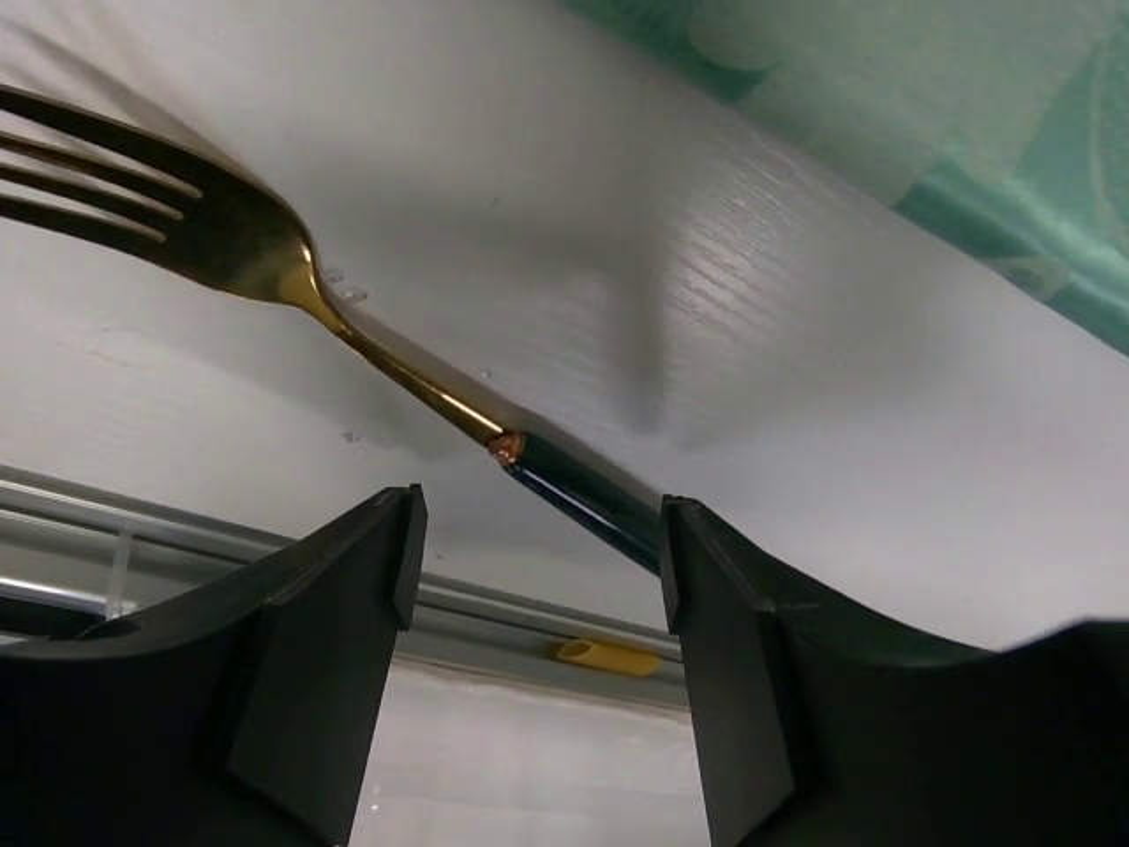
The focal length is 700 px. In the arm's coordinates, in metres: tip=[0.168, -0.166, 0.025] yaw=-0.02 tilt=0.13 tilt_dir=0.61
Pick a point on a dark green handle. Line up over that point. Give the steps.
Dark green handle: at (586, 502)
Spot straight below the gripper: (533, 477)
Gap right in the picture ≈ 0.011 m
Gap up in the picture ≈ -0.011 m
Picture right, in the arm's axes = (cos(yaw), sin(yaw)) = (cos(-0.02), sin(-0.02)) = (1.000, -0.020)
Picture up, in the arm's axes = (-sin(yaw), cos(yaw)) = (0.020, 1.000)
Move = gap right × picture right + gap up × picture up = 0.011 × (1.000, -0.020) + (-0.011) × (0.020, 1.000) = (0.011, -0.011) m
New position = tip + move = (0.168, -0.166) + (0.011, -0.011) = (0.179, -0.177) m
Length of the move = √(0.011² + (-0.011)²) = 0.016 m
Lined up already (within 0.02 m)? 0.016 < 0.02, so yes
